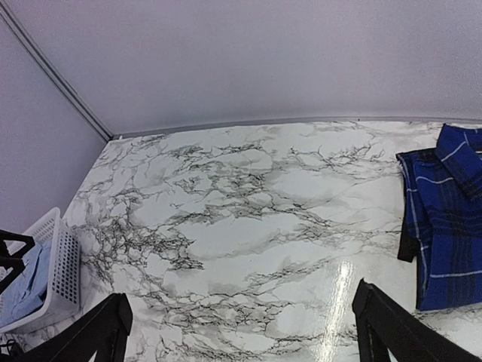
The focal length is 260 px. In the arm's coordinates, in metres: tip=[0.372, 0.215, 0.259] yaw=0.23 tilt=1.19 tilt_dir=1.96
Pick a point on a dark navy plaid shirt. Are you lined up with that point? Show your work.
Dark navy plaid shirt: at (442, 175)
Where the gripper would land if lowered vertically: (309, 342)
Error right in the image: about 0.216 m
Error up in the image: about 0.149 m
Image right, in the arm's axes = (cos(yaw), sin(yaw)) = (cos(0.23), sin(0.23)) = (0.974, 0.228)
Image up, in the arm's axes = (-sin(yaw), cos(yaw)) = (-0.228, 0.974)
Move = error right * image right + error up * image up = 0.216 * (0.974, 0.228) + 0.149 * (-0.228, 0.974) = (0.176, 0.194) m
New position = tip + move = (0.372, 0.215) + (0.176, 0.194) = (0.548, 0.409) m
Distance to move = sqrt(0.176^2 + 0.194^2) = 0.262 m
Lined up (within 0.02 m)? 0.262 >= 0.02, so no
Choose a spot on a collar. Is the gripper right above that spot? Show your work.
Collar: at (457, 142)
Where the gripper would land if lowered vertically: (309, 342)
Error right in the image: about 0.258 m
Error up in the image: about 0.181 m
Image right, in the arm's axes = (cos(yaw), sin(yaw)) = (cos(0.23), sin(0.23)) = (0.974, 0.228)
Image up, in the arm's axes = (-sin(yaw), cos(yaw)) = (-0.228, 0.974)
Move = error right * image right + error up * image up = 0.258 * (0.974, 0.228) + 0.181 * (-0.228, 0.974) = (0.210, 0.235) m
New position = tip + move = (0.372, 0.215) + (0.210, 0.235) = (0.582, 0.450) m
Distance to move = sqrt(0.210^2 + 0.235^2) = 0.315 m
Lined up (within 0.02 m)? 0.315 >= 0.02, so no
